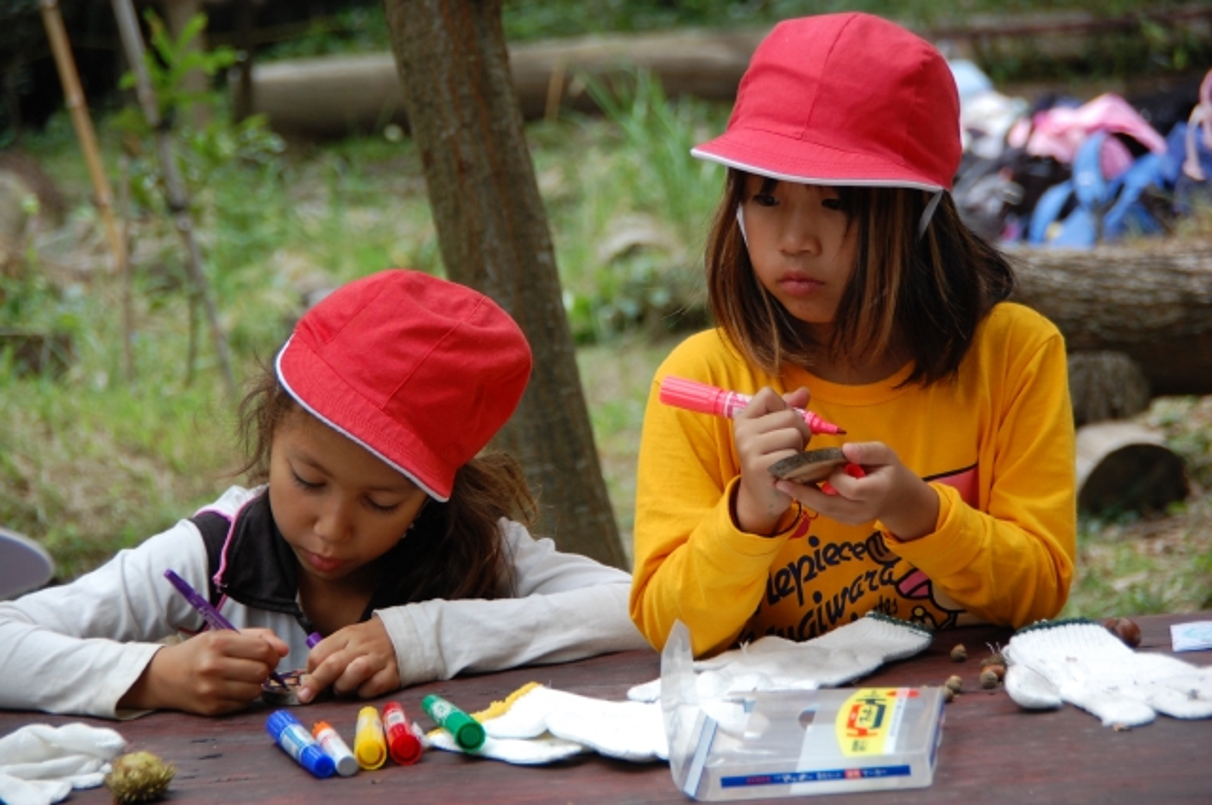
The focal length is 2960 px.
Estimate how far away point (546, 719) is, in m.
2.017
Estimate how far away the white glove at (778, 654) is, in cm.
210.0
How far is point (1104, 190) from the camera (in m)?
6.043
